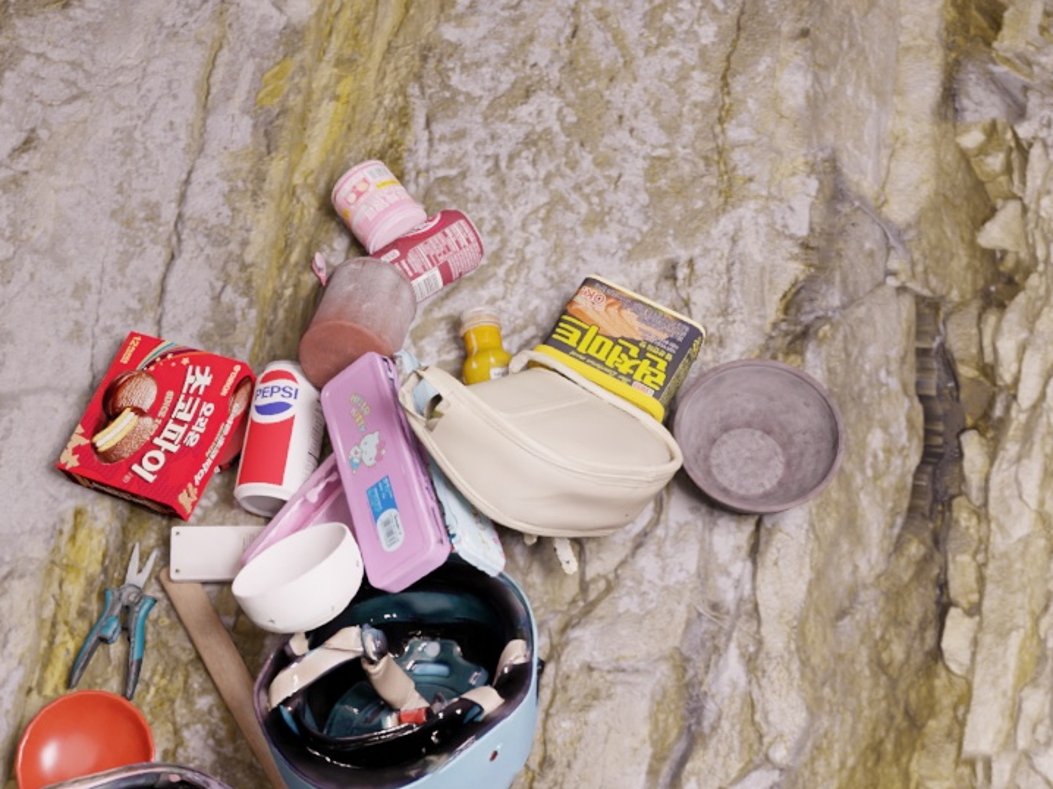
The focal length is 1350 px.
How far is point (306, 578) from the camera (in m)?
1.049
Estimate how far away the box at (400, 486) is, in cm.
113.2
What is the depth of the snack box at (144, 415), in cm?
125.7
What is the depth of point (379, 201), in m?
1.277
